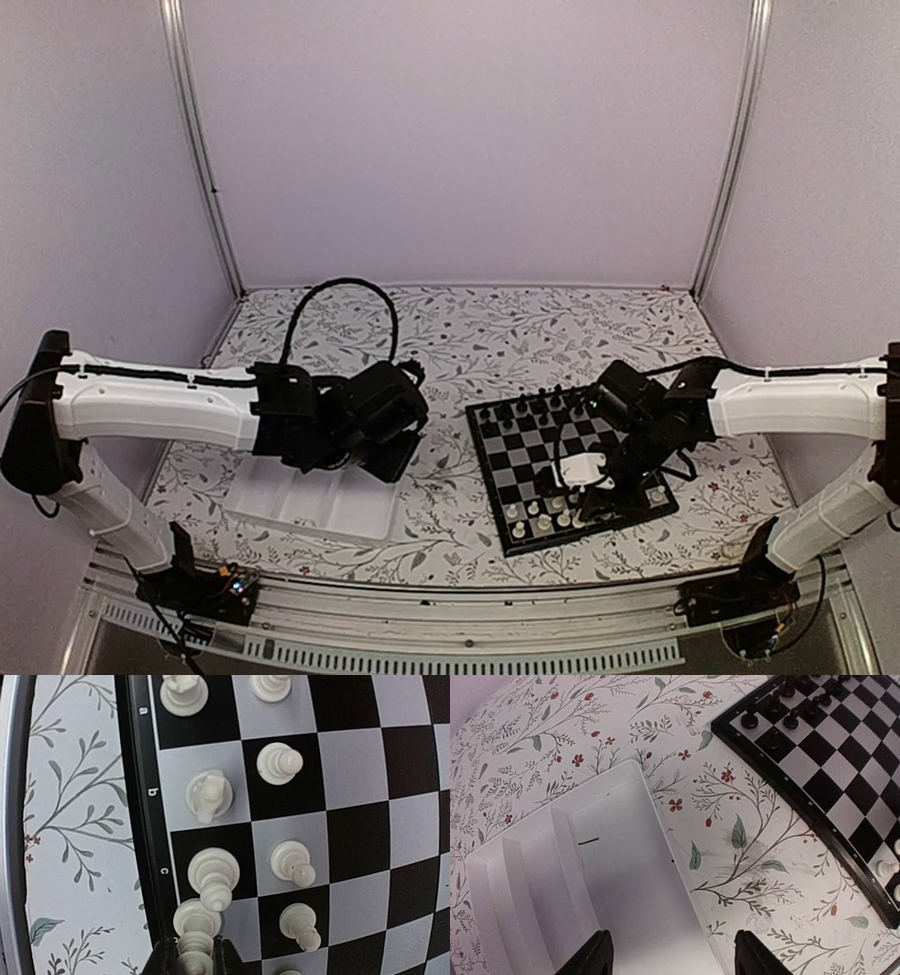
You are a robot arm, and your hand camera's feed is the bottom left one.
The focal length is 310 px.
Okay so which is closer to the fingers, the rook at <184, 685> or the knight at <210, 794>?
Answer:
The knight
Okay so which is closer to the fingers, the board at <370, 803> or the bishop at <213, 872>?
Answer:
The bishop
